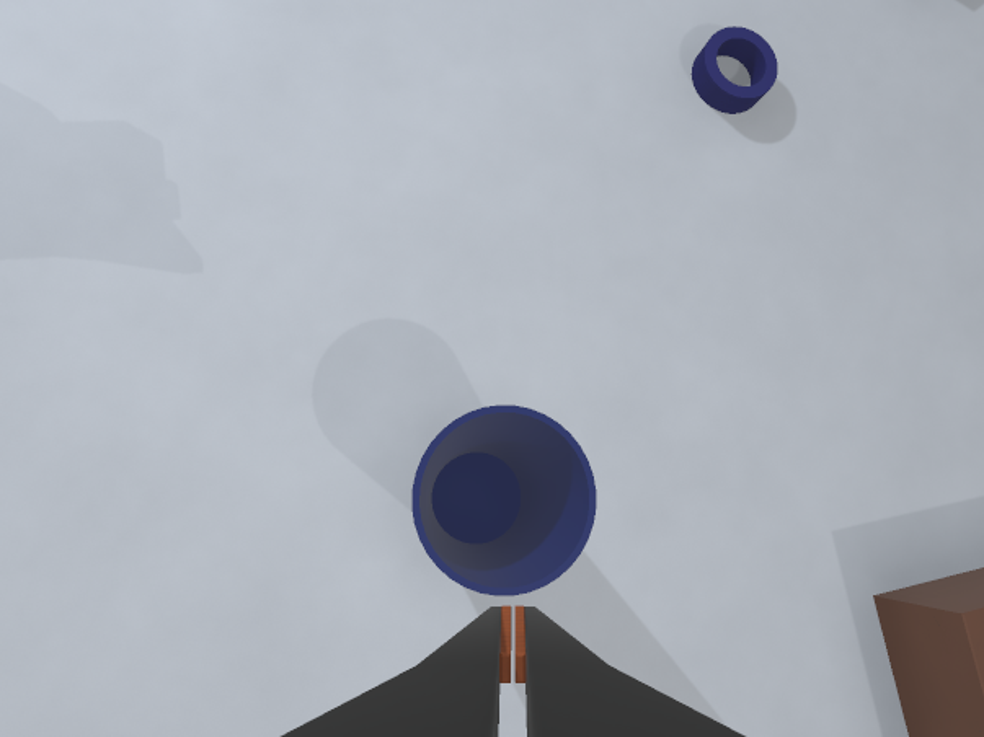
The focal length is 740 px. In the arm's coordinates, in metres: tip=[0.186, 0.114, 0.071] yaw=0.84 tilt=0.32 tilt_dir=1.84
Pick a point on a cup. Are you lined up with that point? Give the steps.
Cup: pixel (503, 501)
Where the gripper would land: (447, 560)
Gap right in the picture ~ 0.036 m
Gap up in the picture ~ 0.023 m
Picture right, in the arm's axes = (cos(yaw), sin(yaw)) = (cos(0.84), sin(0.84)) = (0.667, 0.745)
Picture up, in the arm's axes = (-sin(yaw), cos(yaw)) = (-0.745, 0.667)
Move = gap right * picture right + gap up * picture up = 0.036 * (0.667, 0.745) + 0.023 * (-0.745, 0.667) = (0.007, 0.042) m
Target = tip + move = (0.186, 0.114) + (0.007, 0.042) = (0.193, 0.156) m
Distance to move = sqrt(0.007**2 + 0.042**2) = 0.043 m
Lined up (within 0.02 m)? 0.043 >= 0.02, so no
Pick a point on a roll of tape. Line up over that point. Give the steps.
Roll of tape: pixel (743, 52)
Where the gripper would land: (447, 560)
Gap right in the picture ~ 0.185 m
Gap up in the picture ~ 0.294 m
Picture right, in the arm's axes = (cos(yaw), sin(yaw)) = (cos(0.84), sin(0.84)) = (0.667, 0.745)
Picture up, in the arm's axes = (-sin(yaw), cos(yaw)) = (-0.745, 0.667)
Move = gap right * picture right + gap up * picture up = 0.185 * (0.667, 0.745) + 0.294 * (-0.745, 0.667) = (-0.096, 0.334) m
Target = tip + move = (0.186, 0.114) + (-0.096, 0.334) = (0.090, 0.448) m
Distance to move = sqrt((-0.096)**2 + 0.334**2) = 0.348 m
Lined up before the move (within 0.02 m)? 0.348 >= 0.02, so no
